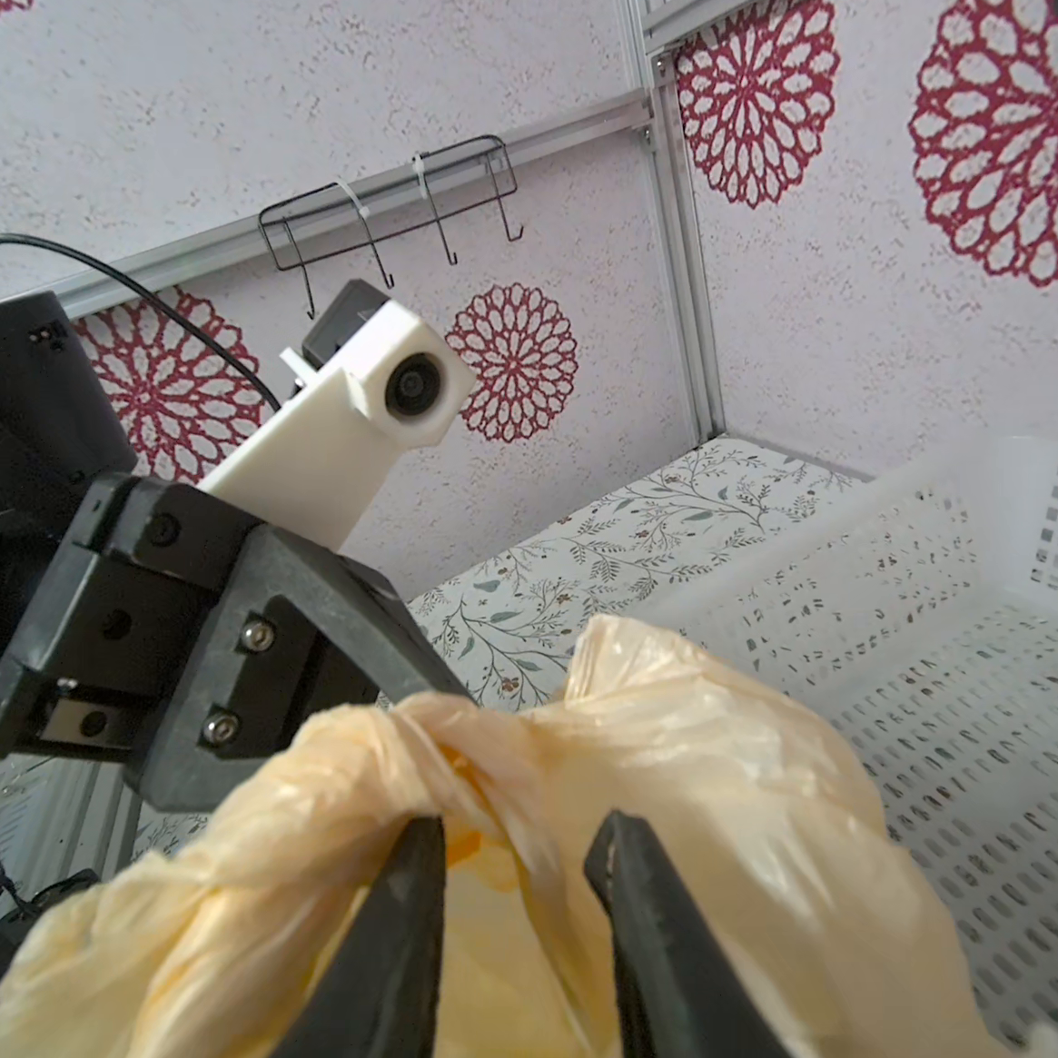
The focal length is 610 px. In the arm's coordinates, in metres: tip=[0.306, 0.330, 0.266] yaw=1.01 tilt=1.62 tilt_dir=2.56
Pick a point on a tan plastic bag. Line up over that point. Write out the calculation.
Tan plastic bag: pixel (173, 966)
Spot straight below the gripper: (532, 859)
Offset right in the image ≈ -0.044 m
Offset up in the image ≈ -0.017 m
Image right, in the arm's axes = (cos(yaw), sin(yaw)) = (cos(1.01), sin(1.01)) = (0.532, 0.847)
Image up, in the arm's axes = (-sin(yaw), cos(yaw)) = (-0.847, 0.532)
Move = offset right × image right + offset up × image up = -0.044 × (0.532, 0.847) + (-0.017) × (-0.847, 0.532) = (-0.009, -0.046) m
Target = tip + move = (0.306, 0.330) + (-0.009, -0.046) = (0.297, 0.284) m
Distance to move = √((-0.009)² + (-0.046)²) = 0.047 m
Lined up to begin with (within 0.02 m)? 0.047 ≥ 0.02, so no
